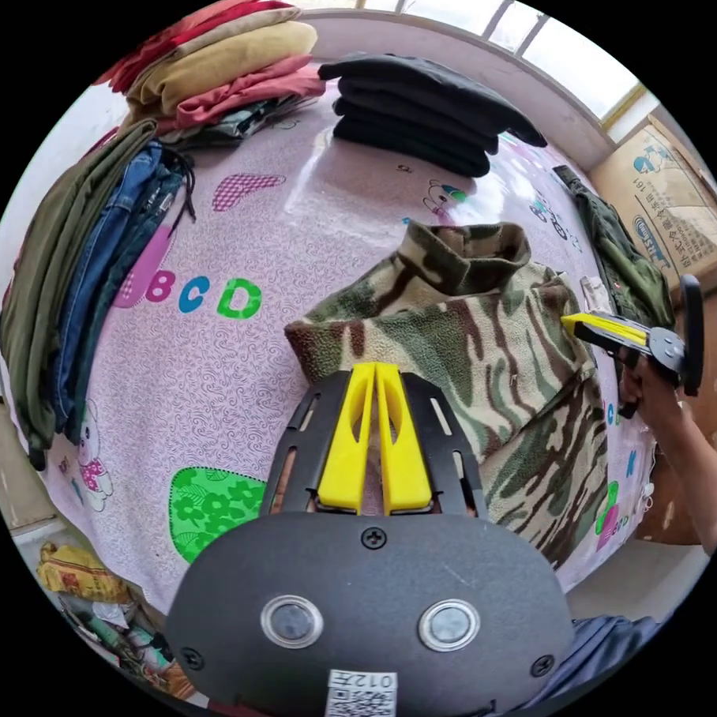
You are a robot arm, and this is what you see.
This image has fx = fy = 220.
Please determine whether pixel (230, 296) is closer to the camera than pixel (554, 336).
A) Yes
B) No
A)
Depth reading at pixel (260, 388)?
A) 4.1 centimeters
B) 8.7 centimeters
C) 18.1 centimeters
C)
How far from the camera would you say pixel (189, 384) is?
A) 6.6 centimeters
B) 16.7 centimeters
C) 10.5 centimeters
B)
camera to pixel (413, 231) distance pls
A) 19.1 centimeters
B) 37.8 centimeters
A)
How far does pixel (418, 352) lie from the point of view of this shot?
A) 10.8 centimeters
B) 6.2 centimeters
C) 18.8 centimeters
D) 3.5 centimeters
C)
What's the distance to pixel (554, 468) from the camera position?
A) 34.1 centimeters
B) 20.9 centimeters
B)
